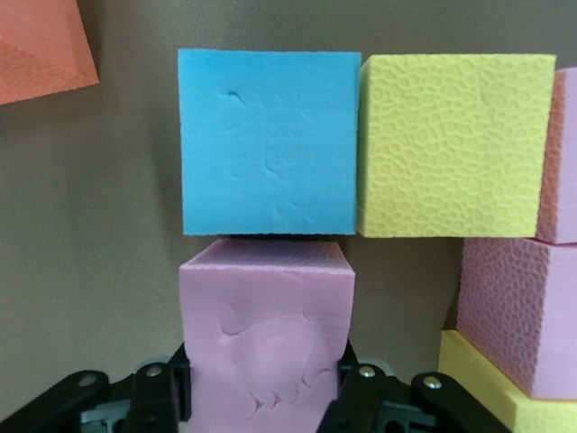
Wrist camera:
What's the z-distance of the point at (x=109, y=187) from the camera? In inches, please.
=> 6.8in
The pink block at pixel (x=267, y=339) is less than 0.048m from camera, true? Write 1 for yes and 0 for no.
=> 0
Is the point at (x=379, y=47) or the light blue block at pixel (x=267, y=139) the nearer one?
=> the light blue block at pixel (x=267, y=139)
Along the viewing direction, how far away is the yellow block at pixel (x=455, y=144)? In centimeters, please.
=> 11.2cm
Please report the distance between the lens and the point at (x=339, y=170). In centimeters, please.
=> 11.4cm
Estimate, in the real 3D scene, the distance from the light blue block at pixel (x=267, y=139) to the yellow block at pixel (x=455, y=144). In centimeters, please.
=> 6.1cm
